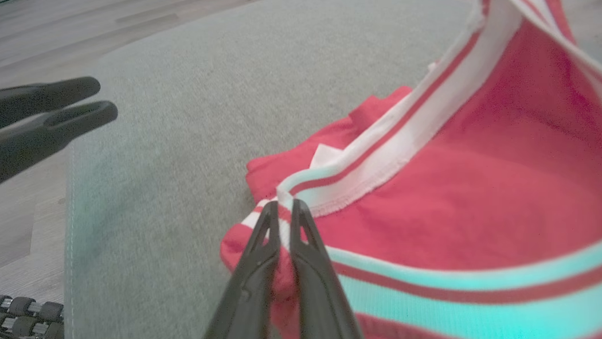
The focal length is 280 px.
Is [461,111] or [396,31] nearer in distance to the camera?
[461,111]

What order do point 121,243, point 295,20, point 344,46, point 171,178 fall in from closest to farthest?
point 121,243 → point 171,178 → point 344,46 → point 295,20

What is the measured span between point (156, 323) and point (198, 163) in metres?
0.10

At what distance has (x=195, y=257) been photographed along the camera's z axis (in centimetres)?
14.3

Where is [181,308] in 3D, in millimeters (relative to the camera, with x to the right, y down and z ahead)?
(-57, 66, 127)

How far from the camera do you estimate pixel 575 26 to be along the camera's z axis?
4.023ft

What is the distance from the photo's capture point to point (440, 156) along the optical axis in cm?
13.6

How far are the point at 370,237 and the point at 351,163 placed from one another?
3.5 centimetres

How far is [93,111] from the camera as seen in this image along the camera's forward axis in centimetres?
13.5

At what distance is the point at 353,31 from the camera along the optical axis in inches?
12.60

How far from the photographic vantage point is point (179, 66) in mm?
310

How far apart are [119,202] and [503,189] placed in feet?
0.70

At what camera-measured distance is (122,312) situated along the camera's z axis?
5.12 inches

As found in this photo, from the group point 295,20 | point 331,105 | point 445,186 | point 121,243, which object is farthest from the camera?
point 295,20

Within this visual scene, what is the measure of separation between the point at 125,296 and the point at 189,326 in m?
0.04

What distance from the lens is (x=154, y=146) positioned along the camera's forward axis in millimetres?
215

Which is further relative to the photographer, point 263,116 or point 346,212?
point 263,116

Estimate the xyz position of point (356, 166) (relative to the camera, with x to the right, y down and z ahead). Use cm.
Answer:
(2.6, -0.1, 13.4)

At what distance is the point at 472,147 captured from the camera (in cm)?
13.6

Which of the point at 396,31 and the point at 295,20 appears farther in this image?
the point at 295,20

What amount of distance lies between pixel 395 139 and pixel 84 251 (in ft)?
0.62

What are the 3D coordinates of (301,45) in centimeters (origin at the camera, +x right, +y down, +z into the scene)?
(0.0, -13.0, 30.5)

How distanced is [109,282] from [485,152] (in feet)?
0.66
